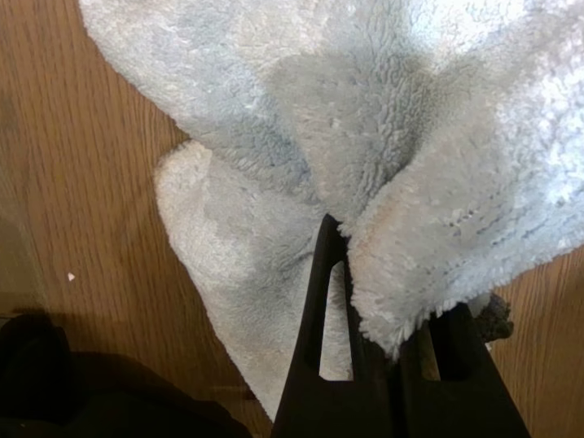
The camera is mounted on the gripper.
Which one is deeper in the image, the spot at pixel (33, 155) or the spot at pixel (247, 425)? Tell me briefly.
The spot at pixel (247, 425), I'd say.
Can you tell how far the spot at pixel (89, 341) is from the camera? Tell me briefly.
I'd estimate 54.0 cm.
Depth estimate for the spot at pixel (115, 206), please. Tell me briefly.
Its depth is about 47.6 cm.
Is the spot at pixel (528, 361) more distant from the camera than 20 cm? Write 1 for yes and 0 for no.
1
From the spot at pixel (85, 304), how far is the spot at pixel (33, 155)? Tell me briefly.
approx 15.0 cm
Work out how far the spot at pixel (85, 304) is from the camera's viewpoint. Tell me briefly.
52.3 cm.
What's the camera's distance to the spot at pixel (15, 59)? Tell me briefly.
Depth: 43.8 cm.
